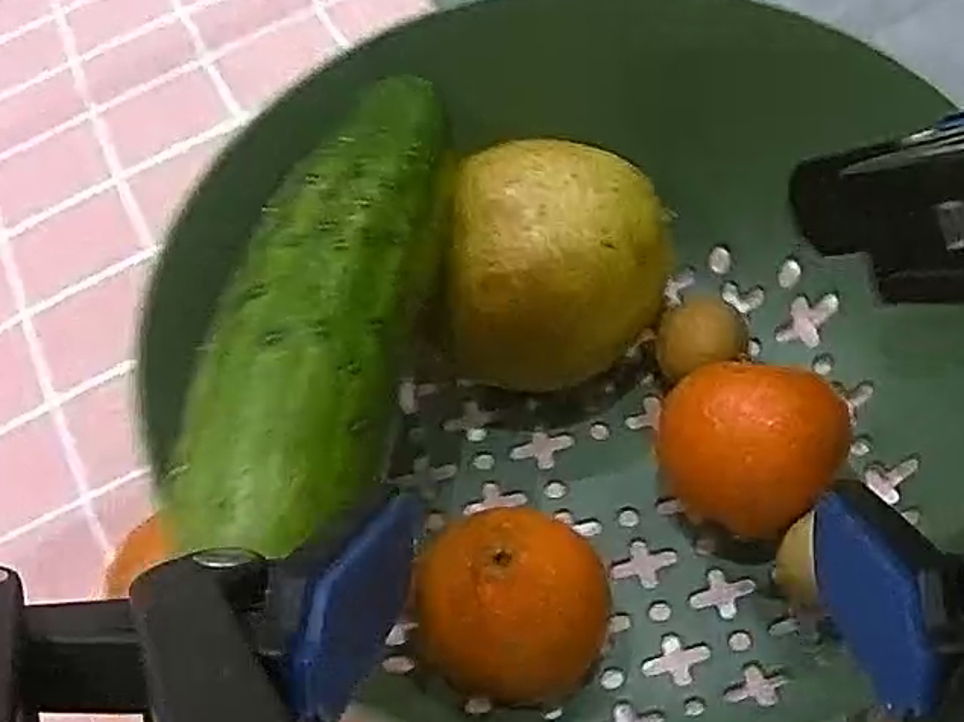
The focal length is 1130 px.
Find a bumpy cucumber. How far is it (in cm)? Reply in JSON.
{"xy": [289, 405], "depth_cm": 17.6}
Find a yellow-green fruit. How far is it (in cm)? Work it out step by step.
Location: (559, 261)
Endpoints: (547, 392), (571, 143)
Size in pixels = √((571 − 547)² + (392 − 143)²) = 250 px
True size ≈ 6.1 cm
Depth = focal length × true size / size in pixels = 1130 × 6.1 / 250 = 27.6 cm
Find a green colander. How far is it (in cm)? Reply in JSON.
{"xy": [720, 686], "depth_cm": 24.7}
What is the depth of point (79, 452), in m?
0.29
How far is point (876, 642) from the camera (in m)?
0.11
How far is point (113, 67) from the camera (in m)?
0.39
